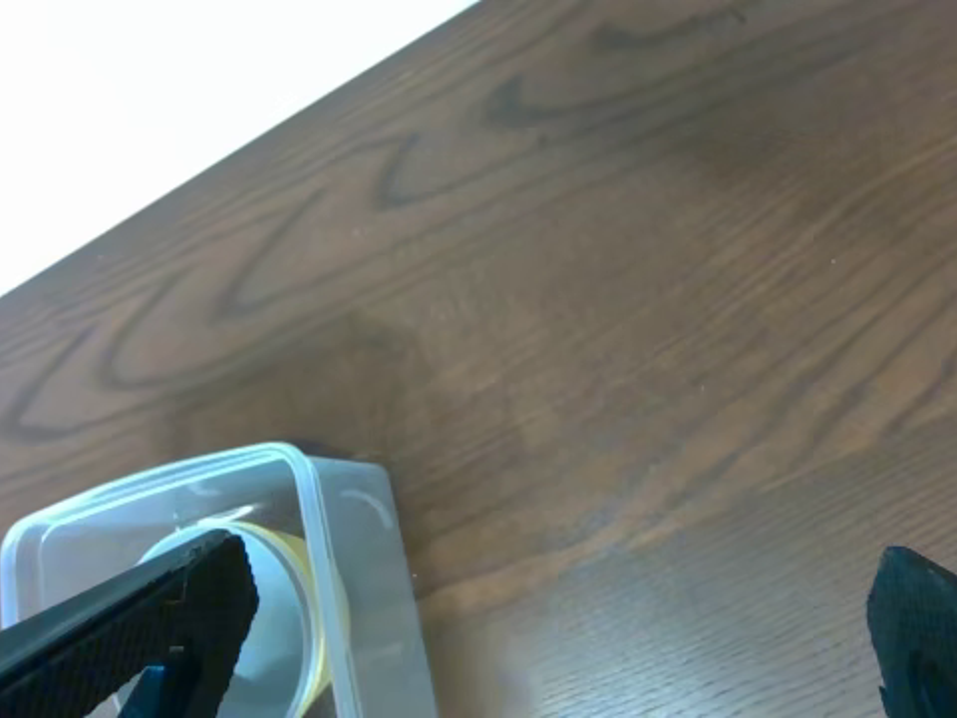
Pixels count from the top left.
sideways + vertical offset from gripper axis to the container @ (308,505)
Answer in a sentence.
To line the gripper up with the container @ (308,505) in its own frame, it should move 4.3 in left and 4.3 in down.
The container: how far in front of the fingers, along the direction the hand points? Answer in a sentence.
The fingertips would come level with the container after a forward move of 6.3 in.
